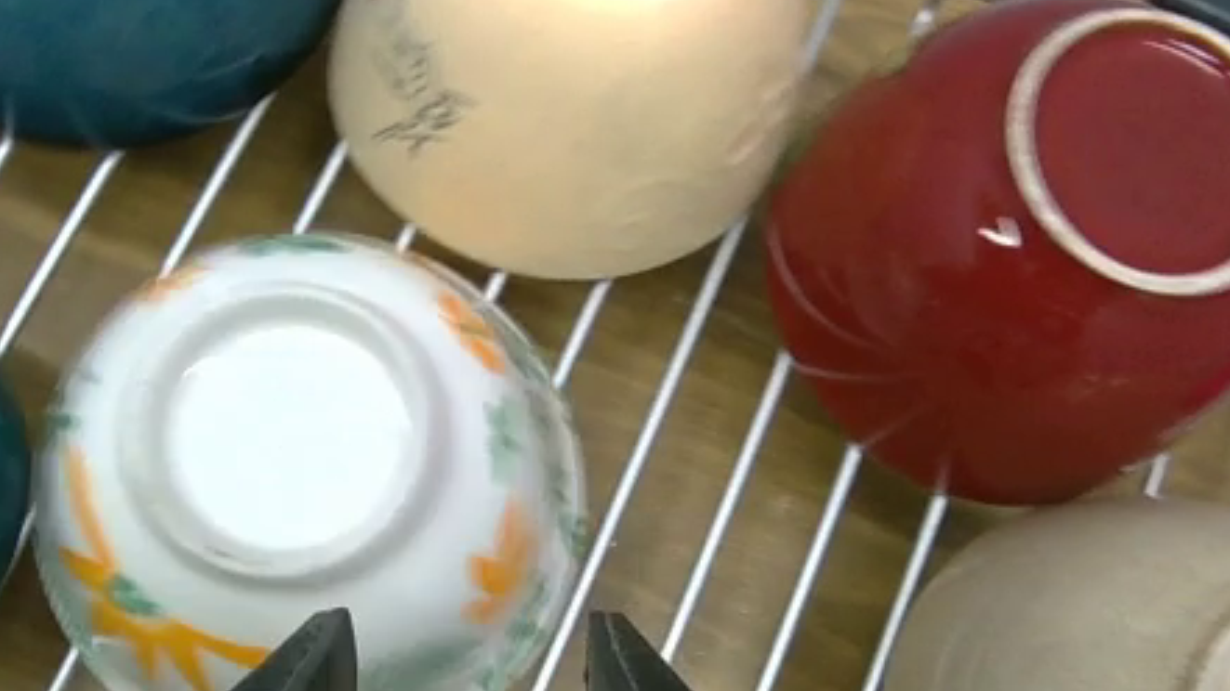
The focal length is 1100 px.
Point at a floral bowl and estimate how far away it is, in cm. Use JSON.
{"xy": [297, 477], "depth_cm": 19.3}
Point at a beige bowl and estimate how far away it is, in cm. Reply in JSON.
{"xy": [1119, 661], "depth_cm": 19.7}
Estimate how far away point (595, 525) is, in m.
0.294
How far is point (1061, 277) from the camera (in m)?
0.207
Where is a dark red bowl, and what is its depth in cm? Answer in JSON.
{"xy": [1008, 241], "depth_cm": 20.9}
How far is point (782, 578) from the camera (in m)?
0.297
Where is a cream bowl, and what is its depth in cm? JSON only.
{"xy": [575, 48], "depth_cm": 21.1}
